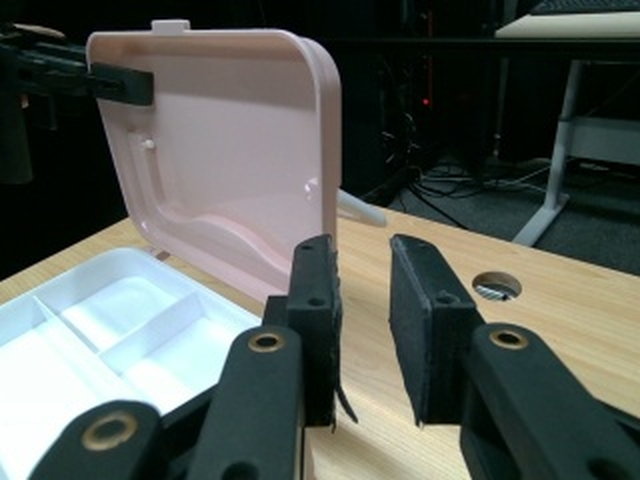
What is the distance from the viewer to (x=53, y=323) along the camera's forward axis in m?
0.317

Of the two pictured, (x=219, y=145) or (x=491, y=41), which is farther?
(x=491, y=41)

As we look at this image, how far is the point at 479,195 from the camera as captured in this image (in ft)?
6.320

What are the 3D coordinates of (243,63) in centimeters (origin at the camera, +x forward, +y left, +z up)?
(24.0, 4.2, 9.8)

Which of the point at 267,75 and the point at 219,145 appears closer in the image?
the point at 267,75

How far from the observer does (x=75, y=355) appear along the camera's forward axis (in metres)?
0.294

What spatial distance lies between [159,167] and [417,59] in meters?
1.925

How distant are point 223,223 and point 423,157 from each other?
1946mm

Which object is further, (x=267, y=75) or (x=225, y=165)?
(x=225, y=165)

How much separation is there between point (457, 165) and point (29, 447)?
2.136 m

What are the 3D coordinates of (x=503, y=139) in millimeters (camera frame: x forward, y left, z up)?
(2106, -896, 495)

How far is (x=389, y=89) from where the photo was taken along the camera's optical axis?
1.854m

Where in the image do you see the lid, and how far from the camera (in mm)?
[227,151], 284 mm

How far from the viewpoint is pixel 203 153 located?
0.993ft

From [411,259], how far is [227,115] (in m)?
0.208

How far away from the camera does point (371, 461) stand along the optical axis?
12.54 inches

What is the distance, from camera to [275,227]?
0.923 ft

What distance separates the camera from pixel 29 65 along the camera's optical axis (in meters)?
0.271
